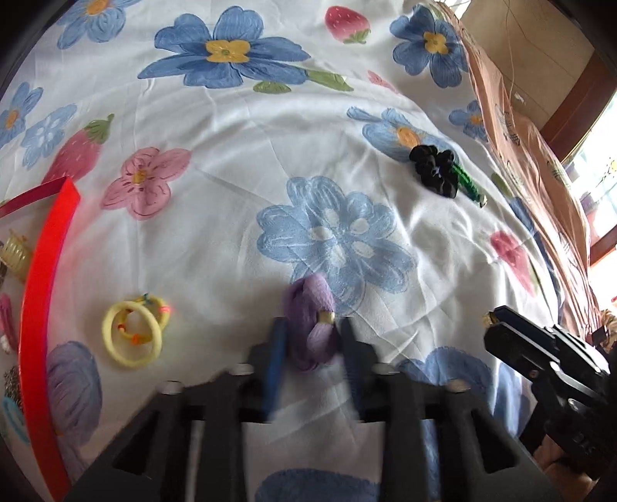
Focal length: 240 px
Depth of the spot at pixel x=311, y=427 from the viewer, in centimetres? 9.6 cm
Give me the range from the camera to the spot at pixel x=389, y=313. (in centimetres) 14.0 cm
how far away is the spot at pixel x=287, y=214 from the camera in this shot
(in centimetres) 15.7 cm
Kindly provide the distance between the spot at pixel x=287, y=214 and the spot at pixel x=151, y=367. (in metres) 0.125 m
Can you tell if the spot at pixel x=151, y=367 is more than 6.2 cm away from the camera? Yep
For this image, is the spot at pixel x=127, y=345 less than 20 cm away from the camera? Yep
